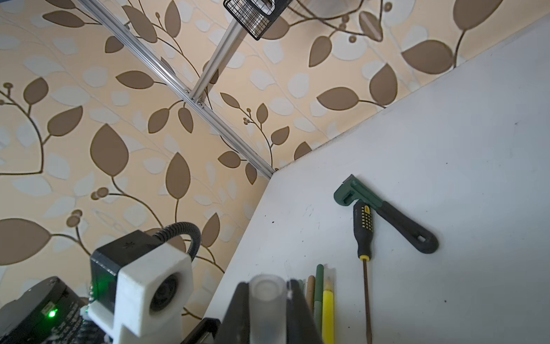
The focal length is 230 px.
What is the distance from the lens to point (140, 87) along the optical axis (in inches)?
30.76

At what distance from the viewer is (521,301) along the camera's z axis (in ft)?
0.705

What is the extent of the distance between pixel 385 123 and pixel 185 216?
2.057ft

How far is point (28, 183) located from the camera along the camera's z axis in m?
0.548

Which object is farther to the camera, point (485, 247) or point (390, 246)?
point (390, 246)

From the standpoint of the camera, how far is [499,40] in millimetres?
456

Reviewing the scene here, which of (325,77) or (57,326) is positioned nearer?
(57,326)

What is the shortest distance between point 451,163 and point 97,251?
0.424m

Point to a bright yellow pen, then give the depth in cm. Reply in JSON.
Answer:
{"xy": [327, 317], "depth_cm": 33.4}

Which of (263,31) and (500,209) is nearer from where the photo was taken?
(500,209)

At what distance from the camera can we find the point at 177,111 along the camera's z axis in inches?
33.12

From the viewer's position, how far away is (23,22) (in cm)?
62.8

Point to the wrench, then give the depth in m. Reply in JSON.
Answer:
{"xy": [388, 217], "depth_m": 0.360}

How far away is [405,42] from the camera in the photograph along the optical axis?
1.689 ft

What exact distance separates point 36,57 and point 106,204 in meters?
0.440

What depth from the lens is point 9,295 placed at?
1.597 ft

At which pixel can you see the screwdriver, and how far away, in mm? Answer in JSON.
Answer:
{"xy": [363, 248], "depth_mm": 355}

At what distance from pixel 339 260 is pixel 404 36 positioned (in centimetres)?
46.0

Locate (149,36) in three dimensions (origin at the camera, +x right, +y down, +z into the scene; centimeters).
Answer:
(-43.0, -43.5, 76.7)

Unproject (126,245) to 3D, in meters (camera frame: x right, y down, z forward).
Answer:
(-0.083, 0.038, 0.130)
